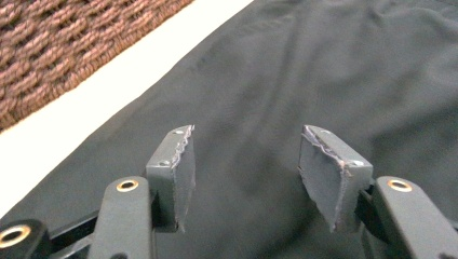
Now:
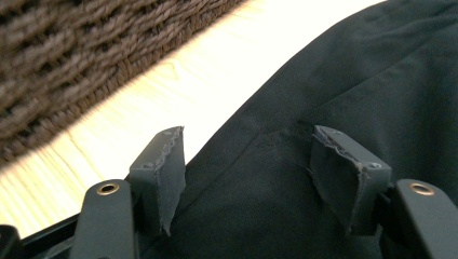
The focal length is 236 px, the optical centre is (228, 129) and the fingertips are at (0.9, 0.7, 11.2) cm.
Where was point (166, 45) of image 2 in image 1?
[145, 27]
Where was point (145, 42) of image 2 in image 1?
[129, 25]
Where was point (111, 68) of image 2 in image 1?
[110, 41]
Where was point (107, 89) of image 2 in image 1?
[108, 55]
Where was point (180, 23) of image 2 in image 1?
[153, 11]
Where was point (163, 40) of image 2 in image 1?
[142, 23]
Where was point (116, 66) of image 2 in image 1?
[112, 40]
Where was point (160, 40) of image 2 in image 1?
[139, 23]
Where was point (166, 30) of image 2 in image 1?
[143, 16]
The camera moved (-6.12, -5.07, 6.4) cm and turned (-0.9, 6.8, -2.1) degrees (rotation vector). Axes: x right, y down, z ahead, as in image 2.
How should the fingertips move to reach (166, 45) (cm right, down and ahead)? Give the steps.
Same point in image 1: (145, 27)
Lens distortion: small
With the camera's turn undone = (145, 27) rotated by (0.9, -6.8, 2.1) degrees = (115, 14)
Parallax in x = 115 - 166 = -51 px
Pixels from centre = 115 - 228 = -113 px
Depth = (focal length * move right - pixels from centre * move ahead) / parallax = (236 * (-6.12) - (-113) * 6.4) / (-51) = (-1444.32 - (-723.2)) / (-51) = -721.12 / (-51) = 14.1 cm
Right of the camera = (x - centre x) * depth / focal length = (166 - 228) * 14.1 / 236 = -3.7 cm
Down from the camera = (y - centre y) * depth / focal length = (45 - 129) * 14.1 / 236 = -5.0 cm
From the fingertips = (right, down, depth) - fingertips = (-3.7, -5.0, 14.1) - (0.9, 0.7, 11.2) = (-4.6, -5.7, 2.9) cm
Between the fingers? no
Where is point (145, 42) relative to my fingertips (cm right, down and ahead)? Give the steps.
Same point in image 1: (129, 25)
Lens distortion: small
With the camera's turn undone = (129, 25) rotated by (0.9, -6.8, 2.1) degrees = (98, 10)
Parallax in x = 98 - 145 = -47 px
Pixels from centre = 98 - 228 = -130 px
Depth = (focal length * move right - pixels from centre * move ahead) / parallax = (236 * (-6.12) - (-130) * 6.4) / (-47) = (-1444.32 - (-832)) / (-47) = -612.32 / (-47) = 13.0 cm
Right of the camera = (x - centre x) * depth / focal length = (145 - 228) * 13.0 / 236 = -4.6 cm
Down from the camera = (y - centre y) * depth / focal length = (42 - 129) * 13.0 / 236 = -4.8 cm
From the fingertips = (right, down, depth) - fingertips = (-4.6, -4.8, 13.0) - (0.9, 0.7, 11.2) = (-5.5, -5.5, 1.8) cm
Between the fingers? no
